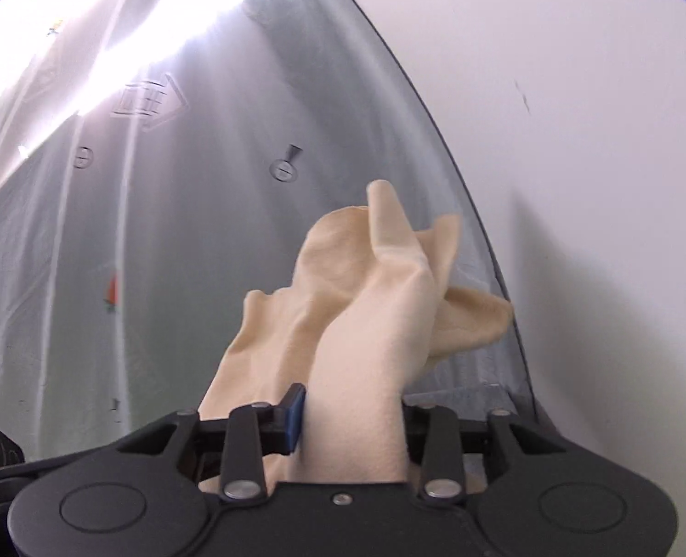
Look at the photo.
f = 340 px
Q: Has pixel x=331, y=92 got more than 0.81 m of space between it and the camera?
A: No.
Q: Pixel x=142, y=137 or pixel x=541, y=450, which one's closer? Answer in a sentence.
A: Pretty sure it's pixel x=541, y=450.
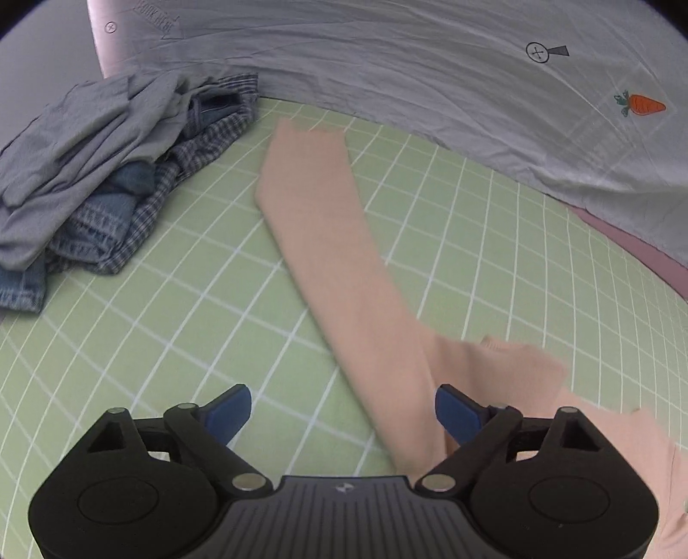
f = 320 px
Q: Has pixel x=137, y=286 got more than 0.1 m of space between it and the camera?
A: Yes.
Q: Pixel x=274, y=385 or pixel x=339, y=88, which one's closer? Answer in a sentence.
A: Pretty sure it's pixel x=274, y=385.
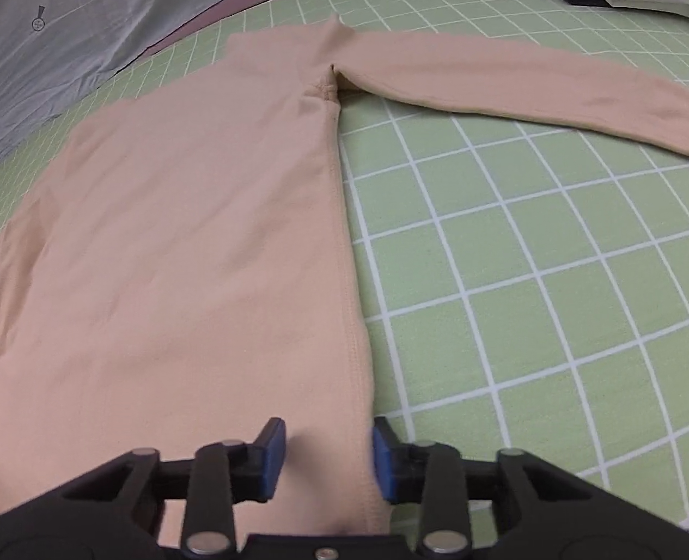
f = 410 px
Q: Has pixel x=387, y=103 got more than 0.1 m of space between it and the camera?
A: Yes.
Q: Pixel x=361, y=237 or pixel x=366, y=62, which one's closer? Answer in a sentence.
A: Pretty sure it's pixel x=361, y=237.
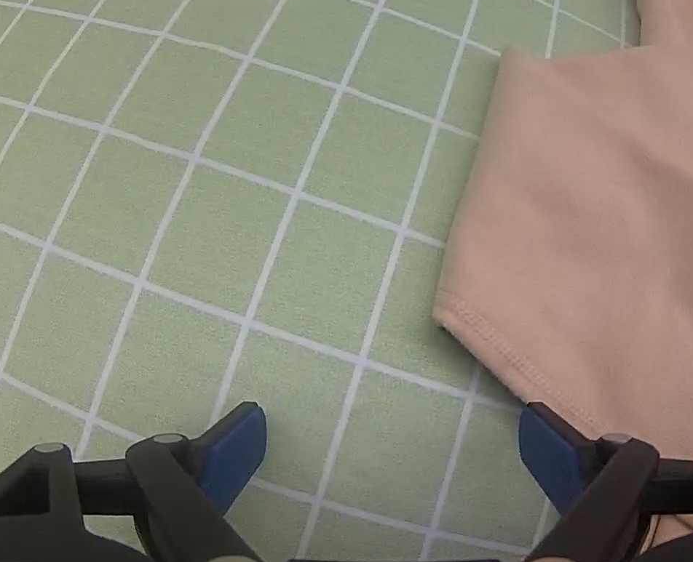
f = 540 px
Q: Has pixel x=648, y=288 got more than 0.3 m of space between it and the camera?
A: No.
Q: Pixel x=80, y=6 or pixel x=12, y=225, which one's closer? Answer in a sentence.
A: Pretty sure it's pixel x=12, y=225.
